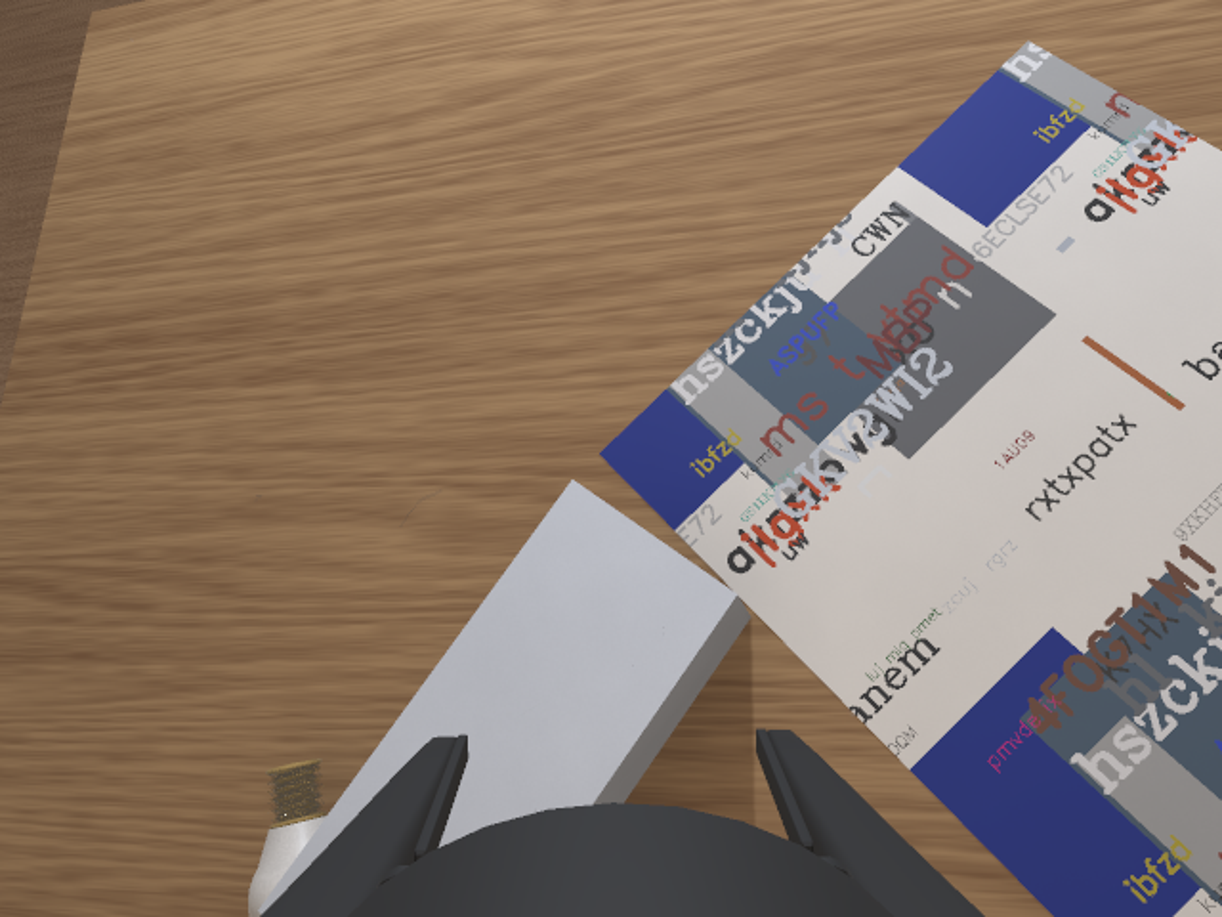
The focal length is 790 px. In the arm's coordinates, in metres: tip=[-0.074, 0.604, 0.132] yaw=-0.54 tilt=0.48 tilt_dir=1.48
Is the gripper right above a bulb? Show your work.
Bulb: pixel (287, 826)
Going straight down, the gripper lands at: (694, 720)
Error right in the image ~ -0.119 m
Error up in the image ~ -0.028 m
Image right, in the arm's axes = (cos(yaw), sin(yaw)) = (cos(-0.54), sin(-0.54)) = (0.858, -0.514)
Image up, in the arm's axes = (-sin(yaw), cos(yaw)) = (0.514, 0.858)
Move = error right * image right + error up * image up = -0.119 * (0.858, -0.514) + (-0.028) * (0.514, 0.858) = (-0.116, 0.037) m
Target = tip + move = (-0.074, 0.604) + (-0.116, 0.037) = (-0.190, 0.641) m
Length of the move = sqrt((-0.116)**2 + 0.037**2) = 0.122 m
Lined up (within 0.02 m)? 0.122 >= 0.02, so no
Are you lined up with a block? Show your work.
Block: pixel (560, 675)
Going straight down, the gripper lands at: (694, 720)
Error right in the image ~ -0.025 m
Error up in the image ~ 0.012 m
Image right, in the arm's axes = (cos(yaw), sin(yaw)) = (cos(-0.54), sin(-0.54)) = (0.858, -0.514)
Image up, in the arm's axes = (-sin(yaw), cos(yaw)) = (0.514, 0.858)
Move = error right * image right + error up * image up = -0.025 * (0.858, -0.514) + 0.012 * (0.514, 0.858) = (-0.015, 0.023) m
Target = tip + move = (-0.074, 0.604) + (-0.015, 0.023) = (-0.089, 0.627) m
Length of the move = sqrt((-0.015)**2 + 0.023**2) = 0.027 m
Lined up (within 0.02 m)? 0.027 >= 0.02, so no
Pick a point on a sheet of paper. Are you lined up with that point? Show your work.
Sheet of paper: pixel (995, 482)
Going straight down, the gripper lands at: (694, 720)
Error right in the image ~ 0.095 m
Error up in the image ~ 0.067 m
Image right, in the arm's axes = (cos(yaw), sin(yaw)) = (cos(-0.54), sin(-0.54)) = (0.858, -0.514)
Image up, in the arm's axes = (-sin(yaw), cos(yaw)) = (0.514, 0.858)
Move = error right * image right + error up * image up = 0.095 * (0.858, -0.514) + 0.067 * (0.514, 0.858) = (0.116, 0.009) m
Target = tip + move = (-0.074, 0.604) + (0.116, 0.009) = (0.042, 0.613) m
Length of the move = sqrt(0.116**2 + 0.009**2) = 0.116 m
Lined up (within 0.02 m)? 0.116 >= 0.02, so no
